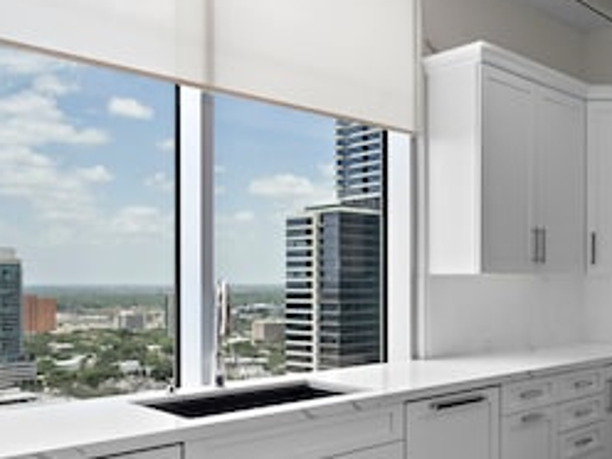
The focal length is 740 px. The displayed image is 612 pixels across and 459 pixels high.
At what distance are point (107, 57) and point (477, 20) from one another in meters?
2.02

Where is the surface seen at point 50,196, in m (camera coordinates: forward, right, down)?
(2.48, -0.78, -0.10)

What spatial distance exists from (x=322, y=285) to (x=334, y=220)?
11.9 inches

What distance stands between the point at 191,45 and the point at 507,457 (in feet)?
6.50

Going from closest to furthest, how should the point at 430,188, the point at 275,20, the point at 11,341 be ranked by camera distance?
the point at 11,341, the point at 275,20, the point at 430,188

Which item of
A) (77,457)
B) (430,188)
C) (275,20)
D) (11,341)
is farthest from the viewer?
(430,188)

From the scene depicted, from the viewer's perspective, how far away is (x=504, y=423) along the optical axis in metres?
2.89

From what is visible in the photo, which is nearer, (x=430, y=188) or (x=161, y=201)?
(x=161, y=201)

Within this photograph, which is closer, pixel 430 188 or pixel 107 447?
pixel 107 447

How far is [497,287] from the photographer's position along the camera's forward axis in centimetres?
376

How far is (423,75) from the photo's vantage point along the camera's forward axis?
3.45 meters

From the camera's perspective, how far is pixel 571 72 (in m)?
4.27

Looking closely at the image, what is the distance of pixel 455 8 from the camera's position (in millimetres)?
3614

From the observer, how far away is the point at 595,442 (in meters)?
3.30

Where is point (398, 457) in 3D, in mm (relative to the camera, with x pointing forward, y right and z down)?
(2487, 325, 791)

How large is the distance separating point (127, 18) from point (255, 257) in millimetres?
972

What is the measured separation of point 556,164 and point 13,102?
2431 millimetres

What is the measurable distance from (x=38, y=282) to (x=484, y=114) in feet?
6.37

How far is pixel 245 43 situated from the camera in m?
2.79

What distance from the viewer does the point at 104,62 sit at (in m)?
2.45

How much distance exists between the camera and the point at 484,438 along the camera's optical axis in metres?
2.80

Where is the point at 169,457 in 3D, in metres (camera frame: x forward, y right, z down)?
(1.94, -0.34, 0.59)
